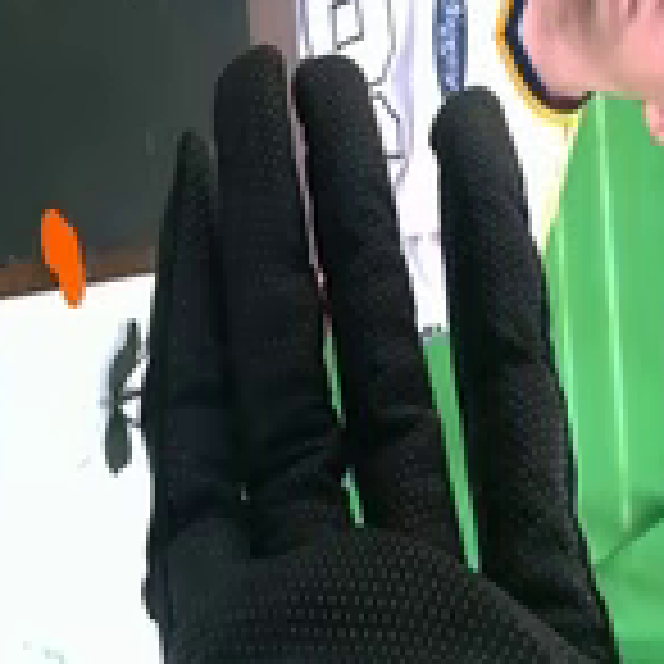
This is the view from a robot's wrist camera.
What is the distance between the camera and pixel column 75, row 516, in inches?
about 7.3 in
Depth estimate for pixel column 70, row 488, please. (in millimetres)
about 184 mm
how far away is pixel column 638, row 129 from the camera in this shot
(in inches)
about 49.8 in
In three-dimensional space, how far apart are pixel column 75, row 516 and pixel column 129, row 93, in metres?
about 0.108 m
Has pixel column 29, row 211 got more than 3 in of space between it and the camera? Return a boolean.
true
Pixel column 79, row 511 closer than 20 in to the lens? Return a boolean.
true
